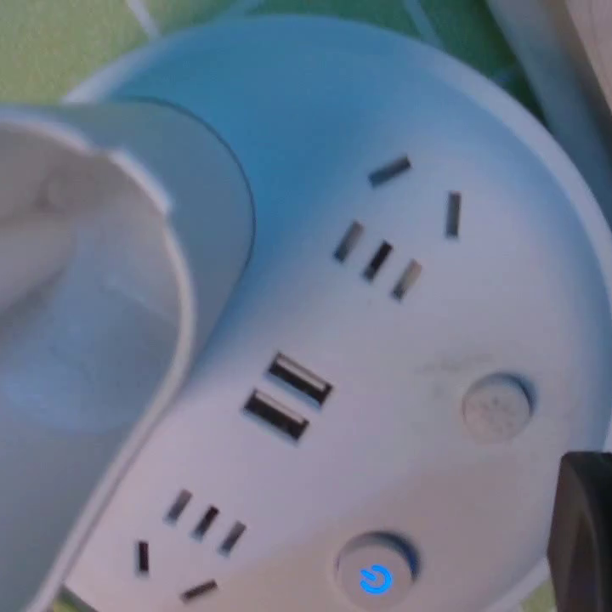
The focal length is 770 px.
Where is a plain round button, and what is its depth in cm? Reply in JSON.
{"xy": [497, 407], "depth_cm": 14.3}
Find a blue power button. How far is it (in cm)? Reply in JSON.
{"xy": [375, 577], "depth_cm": 15.5}
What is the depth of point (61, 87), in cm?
16.0
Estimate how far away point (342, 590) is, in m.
0.157
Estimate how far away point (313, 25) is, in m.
0.129
